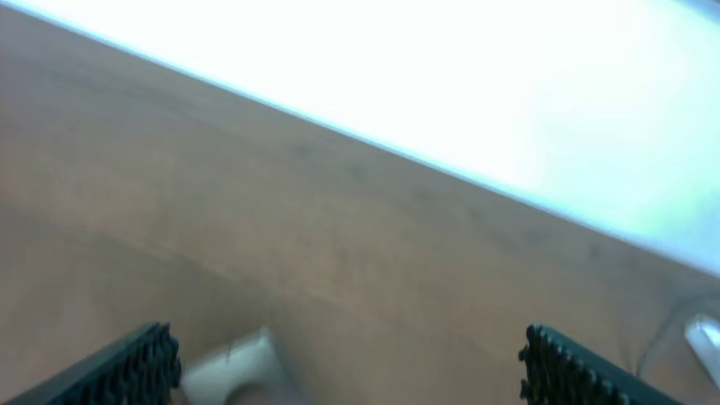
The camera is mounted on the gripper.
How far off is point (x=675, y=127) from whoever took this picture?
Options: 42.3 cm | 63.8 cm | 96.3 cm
63.8 cm
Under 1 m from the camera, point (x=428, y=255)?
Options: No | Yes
Yes
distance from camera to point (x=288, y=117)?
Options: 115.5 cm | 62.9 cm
62.9 cm
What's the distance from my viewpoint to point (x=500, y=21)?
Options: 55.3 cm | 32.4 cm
55.3 cm
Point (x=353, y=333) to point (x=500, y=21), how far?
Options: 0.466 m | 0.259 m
0.466 m
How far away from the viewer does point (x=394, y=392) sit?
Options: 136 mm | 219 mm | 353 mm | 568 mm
353 mm
